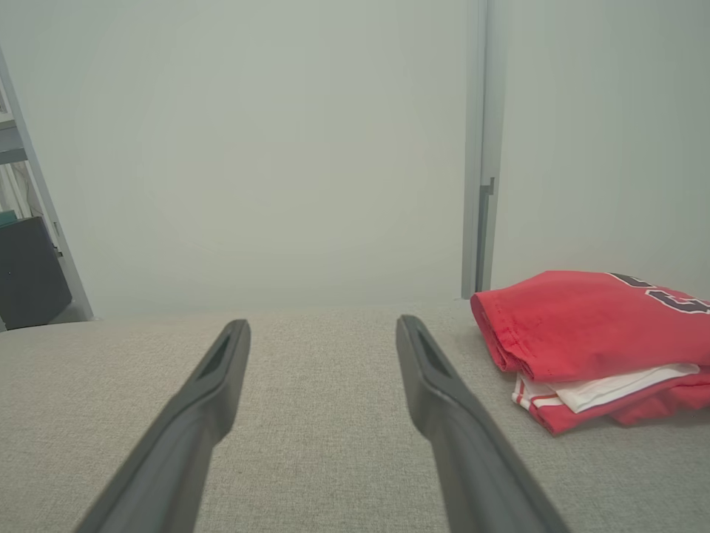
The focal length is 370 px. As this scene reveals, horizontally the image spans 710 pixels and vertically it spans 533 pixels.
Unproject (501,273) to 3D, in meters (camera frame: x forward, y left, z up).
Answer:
(0.841, -0.318, -0.017)

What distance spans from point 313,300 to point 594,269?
61.8 cm

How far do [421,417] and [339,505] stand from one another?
190mm

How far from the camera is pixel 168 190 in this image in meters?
0.80

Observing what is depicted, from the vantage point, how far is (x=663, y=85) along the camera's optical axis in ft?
2.34

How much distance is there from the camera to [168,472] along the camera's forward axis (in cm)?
5.7

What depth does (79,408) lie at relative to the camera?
0.33 meters

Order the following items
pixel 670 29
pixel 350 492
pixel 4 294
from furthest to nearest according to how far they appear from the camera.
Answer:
pixel 4 294 → pixel 670 29 → pixel 350 492

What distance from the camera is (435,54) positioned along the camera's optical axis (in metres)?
0.72

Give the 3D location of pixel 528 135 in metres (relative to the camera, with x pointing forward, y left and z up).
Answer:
(0.752, -0.329, 0.248)

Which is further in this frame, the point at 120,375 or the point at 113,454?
the point at 120,375

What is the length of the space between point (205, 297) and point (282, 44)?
1.886 ft

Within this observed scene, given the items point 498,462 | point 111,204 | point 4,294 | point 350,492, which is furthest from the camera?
point 4,294

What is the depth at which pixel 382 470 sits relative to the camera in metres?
0.25

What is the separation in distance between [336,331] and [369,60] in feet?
1.78

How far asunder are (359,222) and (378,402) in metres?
0.54

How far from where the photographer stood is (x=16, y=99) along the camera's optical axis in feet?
2.43

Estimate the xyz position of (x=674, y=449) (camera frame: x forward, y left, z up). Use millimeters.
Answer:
(267, -231, -132)

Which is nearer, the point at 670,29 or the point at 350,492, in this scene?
the point at 350,492

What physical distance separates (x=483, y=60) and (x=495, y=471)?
80.2 centimetres

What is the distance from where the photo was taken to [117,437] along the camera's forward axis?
28.9 centimetres

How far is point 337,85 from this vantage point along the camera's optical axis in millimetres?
735

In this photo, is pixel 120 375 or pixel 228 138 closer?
pixel 120 375
